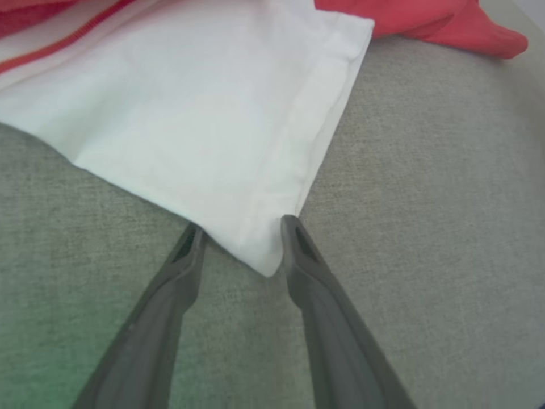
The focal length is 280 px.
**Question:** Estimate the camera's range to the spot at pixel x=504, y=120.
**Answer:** approximately 0.20 meters

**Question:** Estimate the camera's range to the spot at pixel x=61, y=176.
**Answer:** approximately 0.08 meters

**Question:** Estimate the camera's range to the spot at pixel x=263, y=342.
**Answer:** approximately 0.09 meters

